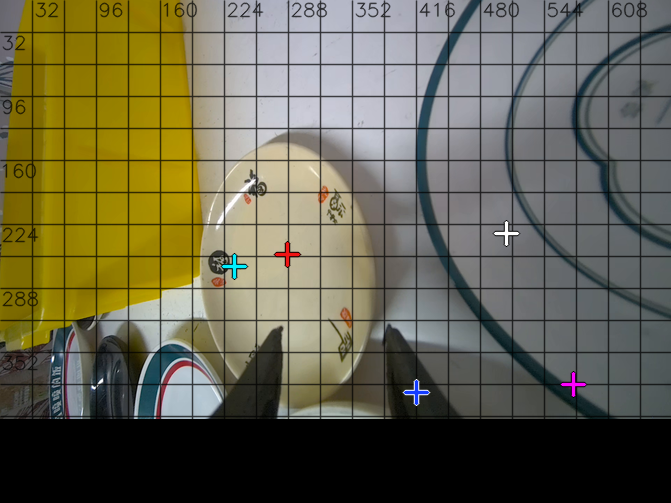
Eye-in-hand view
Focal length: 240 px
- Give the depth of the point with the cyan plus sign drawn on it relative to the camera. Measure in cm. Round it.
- 19 cm
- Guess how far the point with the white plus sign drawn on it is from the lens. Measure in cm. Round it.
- 10 cm
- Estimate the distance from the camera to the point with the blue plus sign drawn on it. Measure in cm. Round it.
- 6 cm
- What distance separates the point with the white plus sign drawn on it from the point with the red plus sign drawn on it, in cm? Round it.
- 13 cm
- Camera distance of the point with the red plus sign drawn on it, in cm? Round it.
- 16 cm
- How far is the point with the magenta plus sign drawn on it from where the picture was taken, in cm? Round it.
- 9 cm
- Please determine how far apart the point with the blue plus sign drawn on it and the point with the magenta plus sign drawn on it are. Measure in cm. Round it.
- 7 cm
